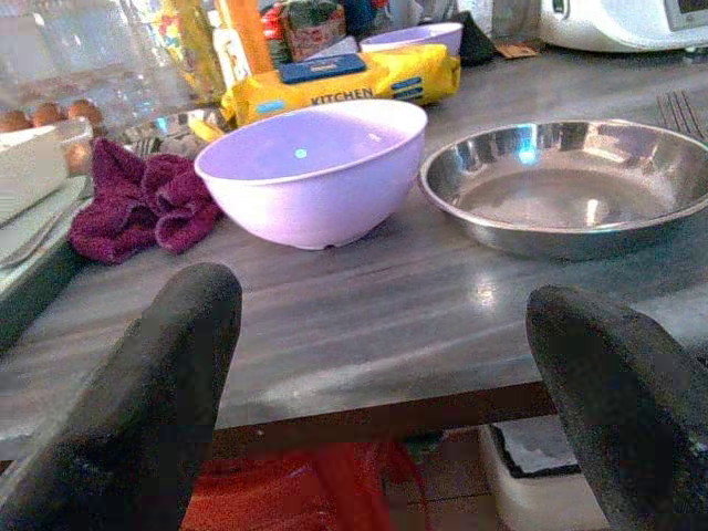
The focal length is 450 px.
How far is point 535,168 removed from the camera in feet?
0.961

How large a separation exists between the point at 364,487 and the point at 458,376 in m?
0.378

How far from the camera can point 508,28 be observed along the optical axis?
27.24 inches

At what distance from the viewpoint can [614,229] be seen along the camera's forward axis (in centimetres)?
19.2

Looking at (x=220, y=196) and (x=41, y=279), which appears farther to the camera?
(x=41, y=279)

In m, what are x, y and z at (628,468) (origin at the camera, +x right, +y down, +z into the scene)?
(0.042, 0.031, 0.068)

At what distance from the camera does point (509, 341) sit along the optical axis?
0.189 meters

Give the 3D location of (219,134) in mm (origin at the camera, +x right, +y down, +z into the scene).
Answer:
(-111, -106, 361)

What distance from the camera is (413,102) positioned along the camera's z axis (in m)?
0.467

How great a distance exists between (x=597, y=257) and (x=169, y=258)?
0.260m

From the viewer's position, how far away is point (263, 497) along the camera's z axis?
46.5 cm

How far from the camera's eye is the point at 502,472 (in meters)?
0.675

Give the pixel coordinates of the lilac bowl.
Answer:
(313, 168)

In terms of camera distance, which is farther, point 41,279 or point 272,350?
point 41,279

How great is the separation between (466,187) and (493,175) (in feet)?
0.078

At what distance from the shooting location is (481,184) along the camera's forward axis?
285mm

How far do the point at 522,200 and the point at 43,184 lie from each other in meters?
0.392

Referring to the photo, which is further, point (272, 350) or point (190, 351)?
point (272, 350)
